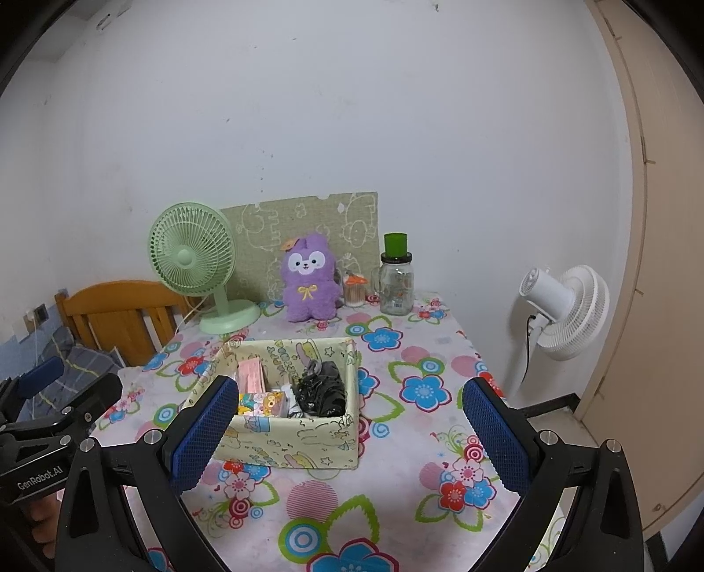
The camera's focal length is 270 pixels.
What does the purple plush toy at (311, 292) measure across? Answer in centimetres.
around 12.5 centimetres
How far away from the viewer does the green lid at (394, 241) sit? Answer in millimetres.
around 581 millimetres
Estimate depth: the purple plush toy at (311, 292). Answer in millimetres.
around 628 millimetres
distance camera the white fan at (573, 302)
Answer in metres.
around 0.559 metres
